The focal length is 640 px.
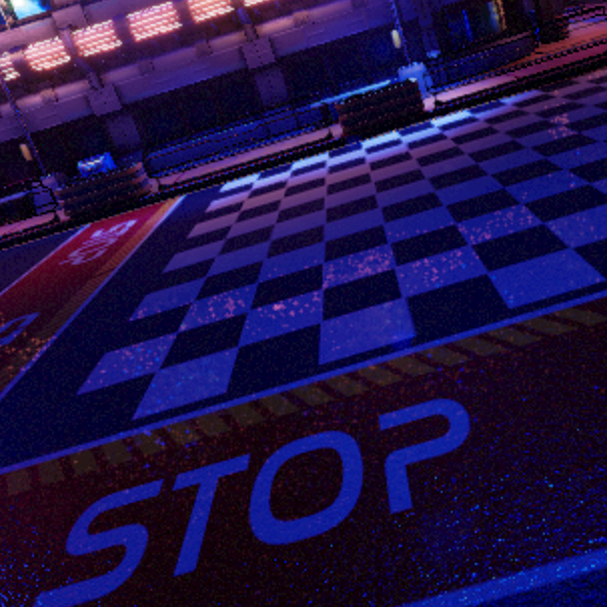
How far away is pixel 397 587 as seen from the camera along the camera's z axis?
354 cm

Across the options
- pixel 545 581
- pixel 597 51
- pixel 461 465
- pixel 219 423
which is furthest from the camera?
pixel 597 51

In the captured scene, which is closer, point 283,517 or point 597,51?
point 283,517

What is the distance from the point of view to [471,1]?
62.0 feet

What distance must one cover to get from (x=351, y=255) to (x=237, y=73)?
13568mm

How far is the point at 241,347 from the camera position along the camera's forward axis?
6980 mm

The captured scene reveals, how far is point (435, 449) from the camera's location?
439cm

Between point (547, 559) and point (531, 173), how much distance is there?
697 centimetres

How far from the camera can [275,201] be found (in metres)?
12.8

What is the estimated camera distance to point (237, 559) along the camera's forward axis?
418 cm

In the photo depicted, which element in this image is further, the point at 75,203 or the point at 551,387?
the point at 75,203

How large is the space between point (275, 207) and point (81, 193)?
23.7 ft

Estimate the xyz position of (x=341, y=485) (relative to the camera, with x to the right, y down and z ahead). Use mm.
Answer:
(281, 1183, 4425)

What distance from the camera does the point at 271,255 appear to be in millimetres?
9599

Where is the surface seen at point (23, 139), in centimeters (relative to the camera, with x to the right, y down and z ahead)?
(-880, -535, 2106)

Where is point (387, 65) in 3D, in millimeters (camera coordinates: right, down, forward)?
(2775, -7789, 19913)

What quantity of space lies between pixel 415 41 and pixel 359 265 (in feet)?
46.1

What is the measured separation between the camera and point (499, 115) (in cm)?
1365

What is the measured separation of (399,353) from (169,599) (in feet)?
8.61

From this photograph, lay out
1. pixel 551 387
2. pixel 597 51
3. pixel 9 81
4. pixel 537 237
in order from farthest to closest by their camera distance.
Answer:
pixel 9 81, pixel 597 51, pixel 537 237, pixel 551 387

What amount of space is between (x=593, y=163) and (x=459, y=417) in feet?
18.8

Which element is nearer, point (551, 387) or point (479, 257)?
point (551, 387)

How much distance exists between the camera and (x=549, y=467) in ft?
12.7
